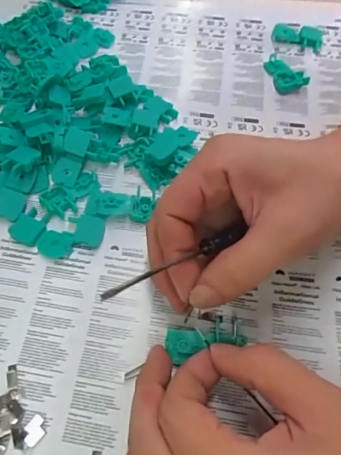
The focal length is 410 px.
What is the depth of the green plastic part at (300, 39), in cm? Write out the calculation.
Opposite edges: (273, 29), (322, 42)
Actual size ≈ 4.7 cm
Apparent size = √((322 − 273)² + (42 − 29)²) = 51 px
Depth = focal length × actual size ÷ apparent size = 410 × 4.7 ÷ 51 = 37.8 cm
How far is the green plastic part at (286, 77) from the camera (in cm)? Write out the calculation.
Opposite edges: (265, 62), (305, 86)
Actual size ≈ 3.9 cm
Apparent size = √((305 − 265)² + (86 − 62)²) = 47 px
Depth = focal length × actual size ÷ apparent size = 410 × 3.9 ÷ 47 = 34.0 cm
